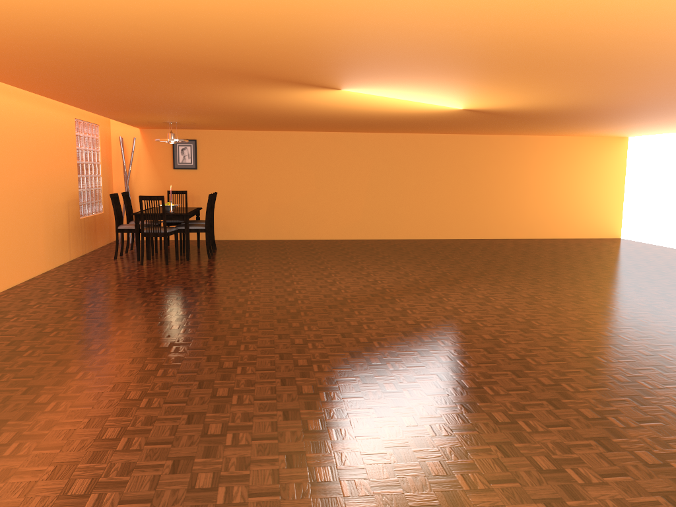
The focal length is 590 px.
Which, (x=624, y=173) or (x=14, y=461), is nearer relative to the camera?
(x=14, y=461)

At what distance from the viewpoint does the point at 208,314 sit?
4.46 m

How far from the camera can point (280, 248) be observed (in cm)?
833

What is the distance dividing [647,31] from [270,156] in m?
7.07

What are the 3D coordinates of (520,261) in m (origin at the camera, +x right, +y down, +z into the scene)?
(2.27, 0.10, 7.29)

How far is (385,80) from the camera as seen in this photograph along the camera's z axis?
13.3 feet

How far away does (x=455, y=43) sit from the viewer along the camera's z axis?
114 inches

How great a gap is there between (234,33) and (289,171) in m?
6.58

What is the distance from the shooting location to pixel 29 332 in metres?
3.92

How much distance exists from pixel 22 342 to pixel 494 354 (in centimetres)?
293

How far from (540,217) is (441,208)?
172cm

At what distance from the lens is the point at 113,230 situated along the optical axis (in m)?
8.98

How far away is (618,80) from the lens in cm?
395

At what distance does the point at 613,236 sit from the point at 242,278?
7069mm

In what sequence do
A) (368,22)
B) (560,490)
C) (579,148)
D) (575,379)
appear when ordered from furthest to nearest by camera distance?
1. (579,148)
2. (575,379)
3. (368,22)
4. (560,490)

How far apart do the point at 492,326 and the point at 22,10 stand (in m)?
3.35

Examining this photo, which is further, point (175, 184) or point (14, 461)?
point (175, 184)

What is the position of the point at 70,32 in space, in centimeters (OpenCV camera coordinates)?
(-125, -103, 273)

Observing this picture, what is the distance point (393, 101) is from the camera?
527cm

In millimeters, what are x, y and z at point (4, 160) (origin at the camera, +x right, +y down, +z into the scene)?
(-3013, -837, 5285)

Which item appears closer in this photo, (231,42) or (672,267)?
(231,42)

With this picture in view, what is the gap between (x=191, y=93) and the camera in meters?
4.82

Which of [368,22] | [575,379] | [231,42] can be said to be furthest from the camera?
[575,379]
